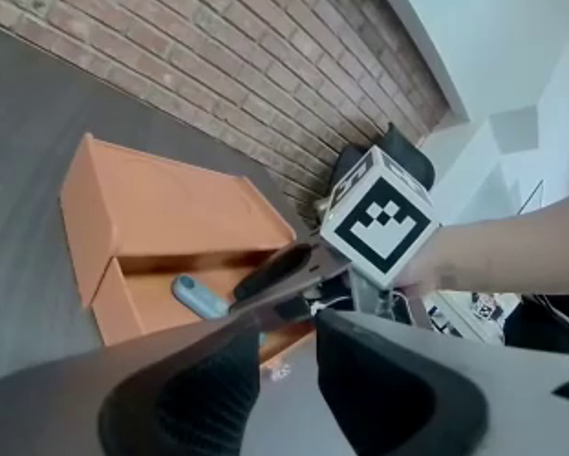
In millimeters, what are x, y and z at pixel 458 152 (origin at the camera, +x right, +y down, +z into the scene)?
(750, -301, 1044)

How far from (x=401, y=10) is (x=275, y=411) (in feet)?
3.141

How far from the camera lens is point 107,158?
0.764ft

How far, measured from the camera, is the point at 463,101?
913mm

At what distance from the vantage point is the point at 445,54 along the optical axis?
2.405 feet

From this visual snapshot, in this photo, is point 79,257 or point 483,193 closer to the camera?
point 79,257

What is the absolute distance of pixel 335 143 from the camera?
95.1cm

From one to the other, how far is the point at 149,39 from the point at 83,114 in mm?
284

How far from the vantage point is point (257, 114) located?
0.757 metres

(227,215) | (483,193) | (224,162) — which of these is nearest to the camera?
(227,215)

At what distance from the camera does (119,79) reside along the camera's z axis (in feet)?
1.783

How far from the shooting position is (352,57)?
0.755m

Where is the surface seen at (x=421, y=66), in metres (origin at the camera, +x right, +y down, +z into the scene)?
(0.536, -0.602, 0.883)

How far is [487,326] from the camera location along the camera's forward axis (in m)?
1.070

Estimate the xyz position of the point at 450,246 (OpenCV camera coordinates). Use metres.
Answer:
(0.135, 0.018, 0.209)

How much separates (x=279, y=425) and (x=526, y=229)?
0.860 ft

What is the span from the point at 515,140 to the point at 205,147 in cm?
138.8

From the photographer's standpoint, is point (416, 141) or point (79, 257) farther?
point (416, 141)

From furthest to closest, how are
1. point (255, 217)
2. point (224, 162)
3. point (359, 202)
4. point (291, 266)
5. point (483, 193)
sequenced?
point (483, 193)
point (224, 162)
point (255, 217)
point (291, 266)
point (359, 202)

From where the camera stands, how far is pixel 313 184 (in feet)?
3.377

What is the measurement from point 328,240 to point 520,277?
155mm

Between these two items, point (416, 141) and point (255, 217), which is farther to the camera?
point (416, 141)

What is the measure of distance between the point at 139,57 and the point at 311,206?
0.794 meters
